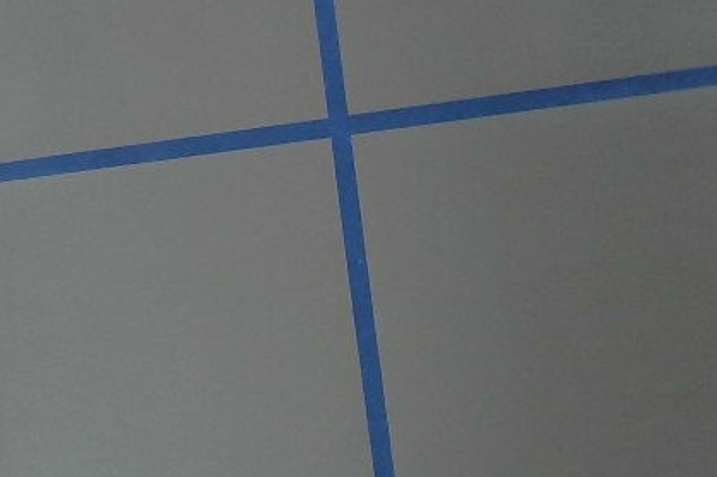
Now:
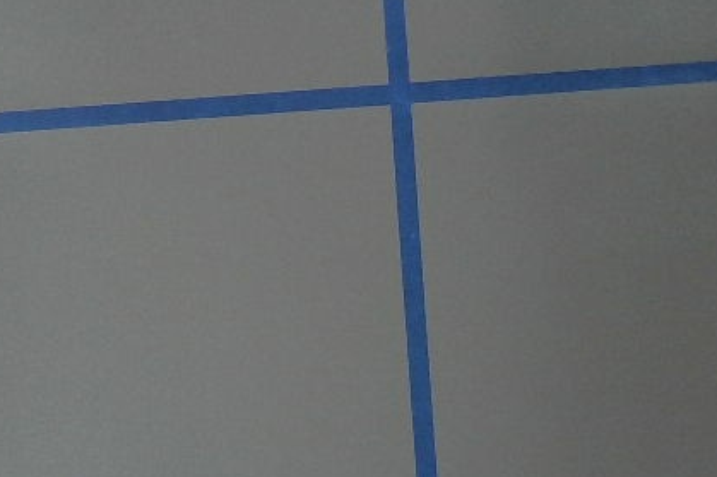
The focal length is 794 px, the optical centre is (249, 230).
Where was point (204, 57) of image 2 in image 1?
[153, 102]
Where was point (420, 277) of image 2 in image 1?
[368, 300]
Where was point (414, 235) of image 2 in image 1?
[361, 259]
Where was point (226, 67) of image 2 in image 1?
[174, 111]
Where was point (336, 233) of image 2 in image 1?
[286, 262]
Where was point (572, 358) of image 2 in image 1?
[521, 370]
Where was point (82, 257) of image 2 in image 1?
[52, 296]
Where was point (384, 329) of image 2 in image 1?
[337, 350]
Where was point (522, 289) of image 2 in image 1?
[468, 307]
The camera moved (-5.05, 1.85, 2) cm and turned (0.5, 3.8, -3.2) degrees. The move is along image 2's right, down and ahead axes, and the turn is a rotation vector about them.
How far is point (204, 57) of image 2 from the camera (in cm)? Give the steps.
Same point in image 1: (153, 102)
Lens distortion: small
Corrected for the turn = (153, 102) rotated by (-0.5, -3.8, 3.2) degrees = (106, 101)
Parallax in x = 106 - 204 = -98 px
Pixels from centre = 106 - 249 = -143 px
Depth = (focal length * move right - pixels from centre * move ahead) / parallax = (794 * (-5.05) - (-143) * 2) / (-98) = (-4009.7 - (-286)) / (-98) = -3723.7 / (-98) = 38.0 cm
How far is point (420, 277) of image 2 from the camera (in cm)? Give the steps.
Same point in image 1: (368, 300)
Lens distortion: small
Corrected for the turn = (368, 300) rotated by (-0.5, -3.8, 3.2) degrees = (310, 311)
Parallax in x = 310 - 420 = -110 px
Pixels from centre = 310 - 249 = 61 px
Depth = (focal length * move right - pixels from centre * move ahead) / parallax = (794 * (-5.05) - 61 * 2) / (-110) = (-4009.7 - 122) / (-110) = -4131.7 / (-110) = 37.6 cm
